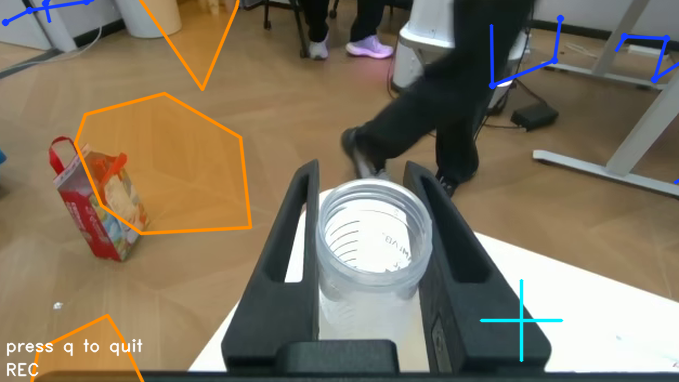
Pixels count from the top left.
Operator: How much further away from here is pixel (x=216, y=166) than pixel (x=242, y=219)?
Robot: ~0.6 feet
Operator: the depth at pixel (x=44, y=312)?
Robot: ~3.0 feet
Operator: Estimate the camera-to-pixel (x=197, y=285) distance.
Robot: ~3.3 feet
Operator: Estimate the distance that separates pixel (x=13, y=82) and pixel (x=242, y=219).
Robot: ~5.4 feet
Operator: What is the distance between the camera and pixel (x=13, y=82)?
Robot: ~5.8 feet
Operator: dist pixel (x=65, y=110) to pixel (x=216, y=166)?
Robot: ~2.9 feet
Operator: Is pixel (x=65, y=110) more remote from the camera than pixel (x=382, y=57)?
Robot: no
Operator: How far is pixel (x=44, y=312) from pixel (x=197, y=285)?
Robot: ~1.3 feet
